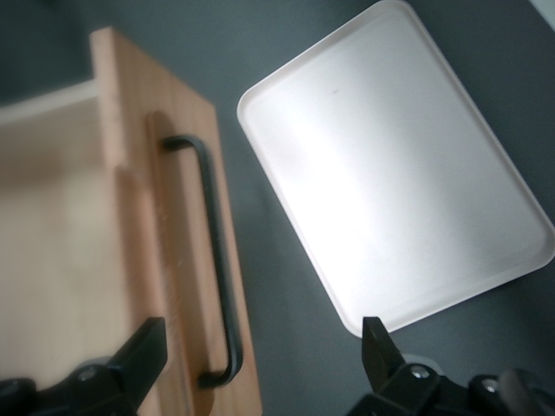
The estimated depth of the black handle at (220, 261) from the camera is 8in.
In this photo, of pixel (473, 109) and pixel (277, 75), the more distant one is pixel (277, 75).
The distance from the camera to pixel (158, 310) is 8in.
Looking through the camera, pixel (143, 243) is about 8in away.
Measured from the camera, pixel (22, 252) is 13in away.
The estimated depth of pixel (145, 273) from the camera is 8in.
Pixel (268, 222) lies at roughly 19in from the camera.
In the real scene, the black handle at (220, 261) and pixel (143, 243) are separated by 2in, point to point.
